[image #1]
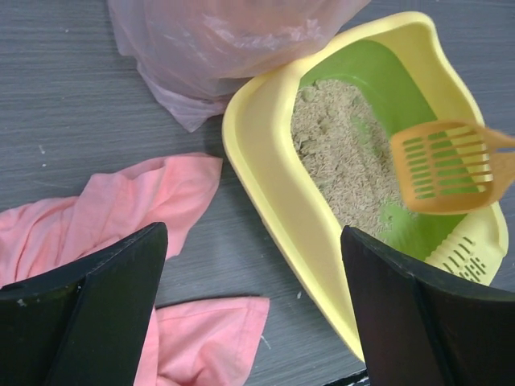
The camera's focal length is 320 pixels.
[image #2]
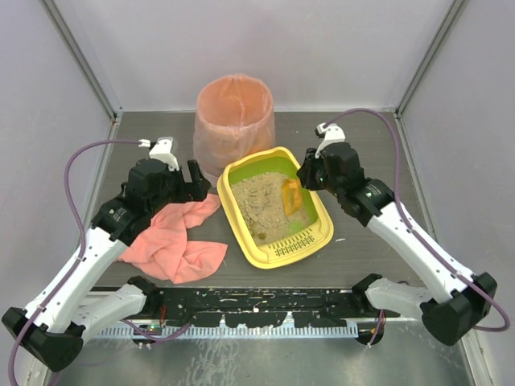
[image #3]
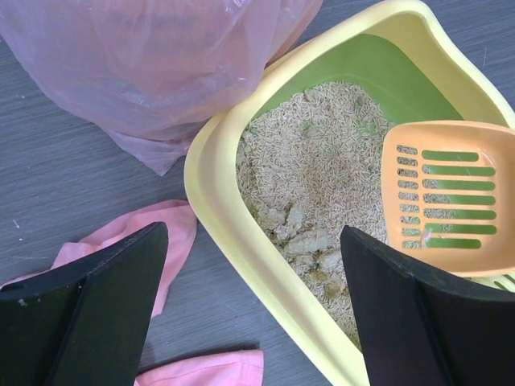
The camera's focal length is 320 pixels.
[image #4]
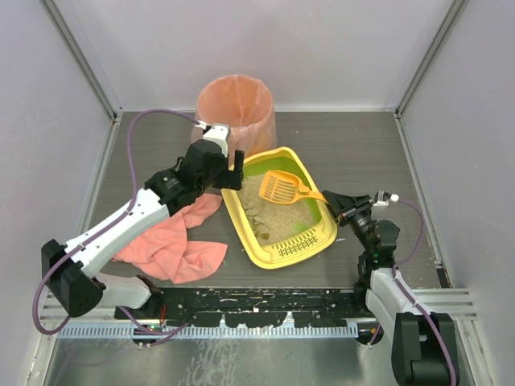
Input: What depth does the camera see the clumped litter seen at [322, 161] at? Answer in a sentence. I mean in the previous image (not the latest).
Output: Looking through the camera, the clumped litter seen at [322, 161] is about 37.2 cm away.
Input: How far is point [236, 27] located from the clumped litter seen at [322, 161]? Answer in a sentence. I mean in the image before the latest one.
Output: Point [236, 27] and the clumped litter seen at [322, 161] sit about 23.1 cm from each other.
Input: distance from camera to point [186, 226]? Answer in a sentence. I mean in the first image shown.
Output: Point [186, 226] appears at a camera distance of 36.3 cm.
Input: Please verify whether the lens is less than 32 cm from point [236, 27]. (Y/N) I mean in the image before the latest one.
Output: Y
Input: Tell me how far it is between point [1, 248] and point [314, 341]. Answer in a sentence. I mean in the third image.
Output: Measured point to point, point [1, 248] and point [314, 341] are 34.1 cm apart.
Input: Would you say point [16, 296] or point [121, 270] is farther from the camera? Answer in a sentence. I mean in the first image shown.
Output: Checking point [16, 296] against point [121, 270], the farther from the camera turns out to be point [121, 270].
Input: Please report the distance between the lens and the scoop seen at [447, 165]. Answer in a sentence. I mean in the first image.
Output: Along the camera's viewing axis, the scoop seen at [447, 165] is 33.5 cm out.
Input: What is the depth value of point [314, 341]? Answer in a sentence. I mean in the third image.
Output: Measured from the camera, point [314, 341] is 26.7 cm away.
